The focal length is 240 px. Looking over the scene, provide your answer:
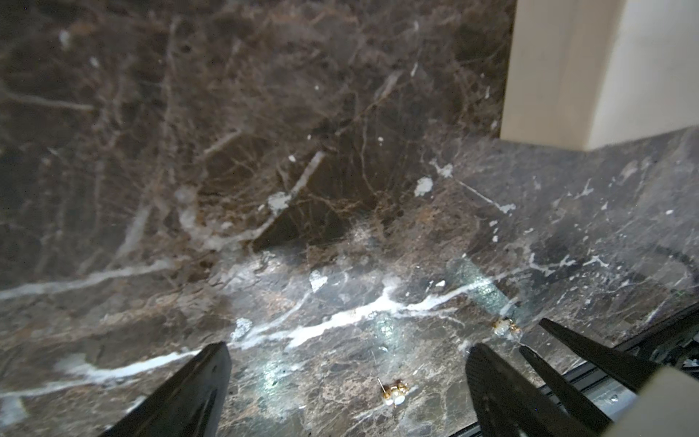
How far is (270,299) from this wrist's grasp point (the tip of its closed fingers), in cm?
4.0

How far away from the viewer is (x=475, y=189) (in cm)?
12.1

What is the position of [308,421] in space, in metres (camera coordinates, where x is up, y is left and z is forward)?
(-0.114, 0.022, 0.147)

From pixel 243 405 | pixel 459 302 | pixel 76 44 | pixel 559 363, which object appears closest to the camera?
pixel 76 44

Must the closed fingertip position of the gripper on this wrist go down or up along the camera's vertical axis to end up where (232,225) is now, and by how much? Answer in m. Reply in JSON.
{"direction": "up", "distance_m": 0.048}

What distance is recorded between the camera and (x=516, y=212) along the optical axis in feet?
0.44

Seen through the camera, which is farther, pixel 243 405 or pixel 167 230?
pixel 243 405

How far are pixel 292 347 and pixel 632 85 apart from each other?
0.16m

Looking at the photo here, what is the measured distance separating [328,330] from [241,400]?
0.182 ft

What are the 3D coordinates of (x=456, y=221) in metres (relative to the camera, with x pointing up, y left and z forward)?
(-0.002, -0.056, 0.125)

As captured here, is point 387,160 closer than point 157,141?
No

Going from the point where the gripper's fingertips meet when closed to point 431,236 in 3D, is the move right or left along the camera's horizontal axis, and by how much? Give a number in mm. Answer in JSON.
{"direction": "right", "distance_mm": 43}

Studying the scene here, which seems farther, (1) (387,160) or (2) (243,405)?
(2) (243,405)

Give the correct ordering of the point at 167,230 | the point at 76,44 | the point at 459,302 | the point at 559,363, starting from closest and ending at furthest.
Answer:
the point at 76,44, the point at 167,230, the point at 459,302, the point at 559,363

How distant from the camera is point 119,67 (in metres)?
0.07

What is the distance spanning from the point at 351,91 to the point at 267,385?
137 millimetres

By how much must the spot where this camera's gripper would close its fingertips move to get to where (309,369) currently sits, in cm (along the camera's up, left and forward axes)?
(-2.5, 1.9, 3.6)

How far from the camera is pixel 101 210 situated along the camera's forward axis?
79 mm

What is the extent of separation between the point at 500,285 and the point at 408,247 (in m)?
0.08

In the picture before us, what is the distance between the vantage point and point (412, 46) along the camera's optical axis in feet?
0.29

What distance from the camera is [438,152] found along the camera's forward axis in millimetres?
107

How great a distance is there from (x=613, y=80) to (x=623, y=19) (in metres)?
0.01

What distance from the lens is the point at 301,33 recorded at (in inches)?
3.07

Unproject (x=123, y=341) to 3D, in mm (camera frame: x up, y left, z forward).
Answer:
(-45, 88, 96)

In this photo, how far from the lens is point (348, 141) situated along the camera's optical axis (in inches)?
3.71

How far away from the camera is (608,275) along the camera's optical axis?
190 mm

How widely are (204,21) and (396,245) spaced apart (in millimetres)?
104
